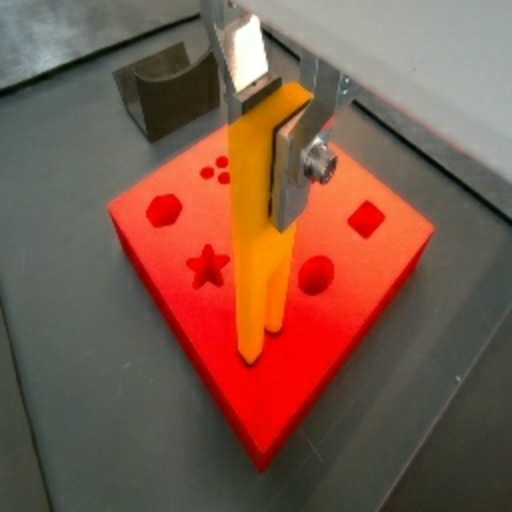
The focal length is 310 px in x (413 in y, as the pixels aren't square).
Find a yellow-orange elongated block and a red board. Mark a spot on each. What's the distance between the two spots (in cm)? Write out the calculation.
Yellow-orange elongated block: at (263, 253), depth ≈ 16.2 cm
Red board: at (357, 245), depth ≈ 28.8 cm
Gap across the image ≈ 9.2 cm
Depth gap = 28.8 − 16.2 = 12.6 cm
Total distance = √(gap across the image² + depth gap²) = √(9.2² + 12.6²) = 15.6 cm
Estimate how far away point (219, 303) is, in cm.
25.8
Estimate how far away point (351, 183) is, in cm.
32.7
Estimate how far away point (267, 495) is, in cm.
23.6
